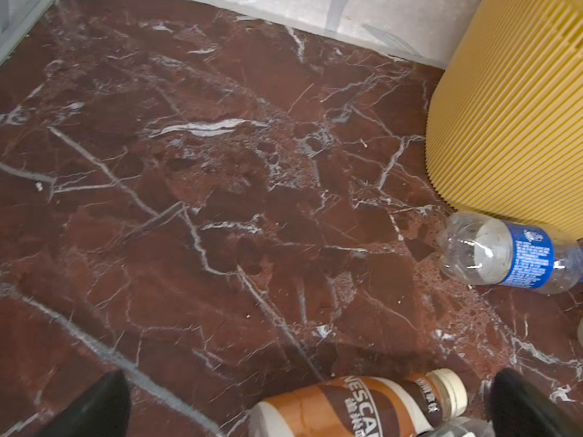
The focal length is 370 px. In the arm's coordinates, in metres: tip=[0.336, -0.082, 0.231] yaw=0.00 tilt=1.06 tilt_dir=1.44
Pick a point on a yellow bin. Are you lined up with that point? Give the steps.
Yellow bin: at (565, 140)
Where the gripper would land if it went straight down: (249, 424)
Offset right in the picture ≈ 0.215 m
Offset up in the picture ≈ 0.166 m
Picture right, in the arm's axes = (cos(yaw), sin(yaw)) = (cos(0.00), sin(0.00)) = (1.000, 0.000)
Picture up, in the arm's axes = (-sin(yaw), cos(yaw)) = (0.000, 1.000)
Move = offset right × picture right + offset up × picture up = 0.215 × (1.000, 0.000) + 0.166 × (0.000, 1.000) = (0.215, 0.166) m
New position = tip + move = (0.336, -0.082) + (0.215, 0.166) = (0.551, 0.084) m
Distance to move = √(0.215² + 0.166²) = 0.272 m
Lined up (within 0.02 m)? 0.272 ≥ 0.02, so no
